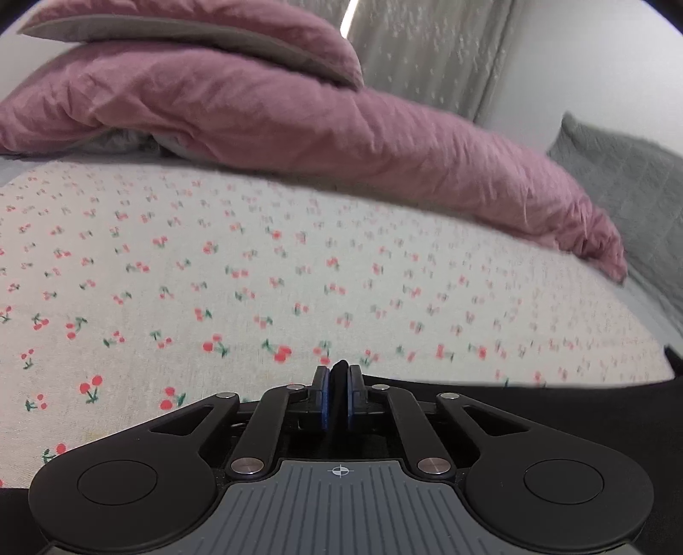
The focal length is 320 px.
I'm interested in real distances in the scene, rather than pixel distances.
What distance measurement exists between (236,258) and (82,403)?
0.526 feet

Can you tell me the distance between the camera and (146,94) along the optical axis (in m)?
0.306

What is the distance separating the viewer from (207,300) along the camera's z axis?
0.191m

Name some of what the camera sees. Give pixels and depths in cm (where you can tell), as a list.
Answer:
- pants (555, 410)
- pink duvet (298, 115): 37.9 cm

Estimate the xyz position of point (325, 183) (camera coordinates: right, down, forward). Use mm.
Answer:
(-25, -175, 472)

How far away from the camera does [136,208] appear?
25.5 centimetres

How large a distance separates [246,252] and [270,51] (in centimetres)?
36.6

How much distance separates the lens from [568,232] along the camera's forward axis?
67.7 centimetres

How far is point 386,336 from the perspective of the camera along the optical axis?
0.217m

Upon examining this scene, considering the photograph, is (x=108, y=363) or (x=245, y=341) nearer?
(x=108, y=363)

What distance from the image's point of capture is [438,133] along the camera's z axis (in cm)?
47.1

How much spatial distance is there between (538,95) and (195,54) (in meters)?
2.121

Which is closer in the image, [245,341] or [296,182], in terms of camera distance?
[245,341]

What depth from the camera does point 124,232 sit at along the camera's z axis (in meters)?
0.219

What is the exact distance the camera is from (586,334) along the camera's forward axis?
32.7 centimetres

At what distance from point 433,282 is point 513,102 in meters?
2.252

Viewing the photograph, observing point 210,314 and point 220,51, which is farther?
point 220,51

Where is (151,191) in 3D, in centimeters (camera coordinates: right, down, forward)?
(-20.8, -11.4, 28.9)
